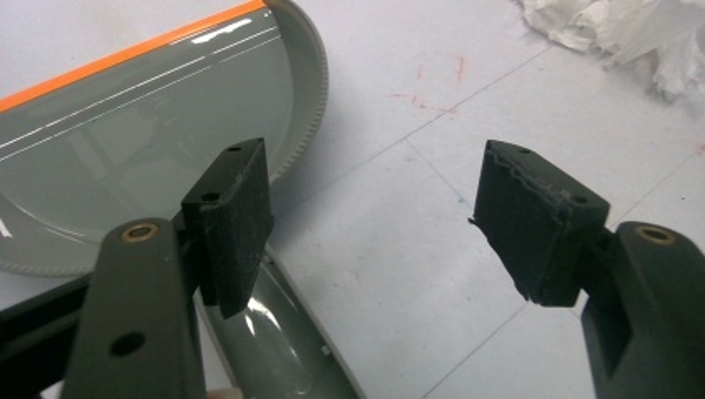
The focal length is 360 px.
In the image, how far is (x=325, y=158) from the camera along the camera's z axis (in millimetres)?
178

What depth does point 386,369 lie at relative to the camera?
0.136 meters

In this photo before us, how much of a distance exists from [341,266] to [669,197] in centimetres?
15.7

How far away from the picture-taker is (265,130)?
0.606 feet

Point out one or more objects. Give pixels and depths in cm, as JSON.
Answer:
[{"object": "dustpan", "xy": [123, 157], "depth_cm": 17.9}]

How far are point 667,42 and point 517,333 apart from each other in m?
0.193

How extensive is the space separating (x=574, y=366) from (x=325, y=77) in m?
0.154

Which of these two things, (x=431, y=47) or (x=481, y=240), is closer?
(x=481, y=240)

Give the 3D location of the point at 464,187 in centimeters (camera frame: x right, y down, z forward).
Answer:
(5.3, -0.6, 17.1)

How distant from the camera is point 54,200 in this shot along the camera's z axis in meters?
0.168

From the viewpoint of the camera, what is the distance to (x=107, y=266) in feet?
0.215

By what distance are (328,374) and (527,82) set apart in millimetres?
184

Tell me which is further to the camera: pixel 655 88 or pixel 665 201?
pixel 655 88

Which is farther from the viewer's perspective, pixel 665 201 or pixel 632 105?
pixel 632 105

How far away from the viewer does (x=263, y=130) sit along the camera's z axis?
185 millimetres

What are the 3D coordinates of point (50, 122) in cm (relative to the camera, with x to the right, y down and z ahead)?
(-15.7, -4.0, 18.6)

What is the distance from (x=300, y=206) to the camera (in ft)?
0.545

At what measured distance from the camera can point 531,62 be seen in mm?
208
